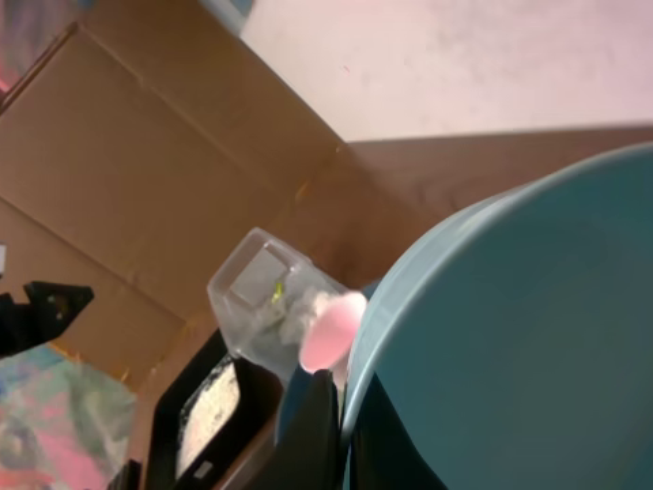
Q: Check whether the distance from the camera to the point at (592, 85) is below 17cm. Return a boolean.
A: false
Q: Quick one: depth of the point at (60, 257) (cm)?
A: 100.5cm
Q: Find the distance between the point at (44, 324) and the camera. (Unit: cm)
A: 48.4cm
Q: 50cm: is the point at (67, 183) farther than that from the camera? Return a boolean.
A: true
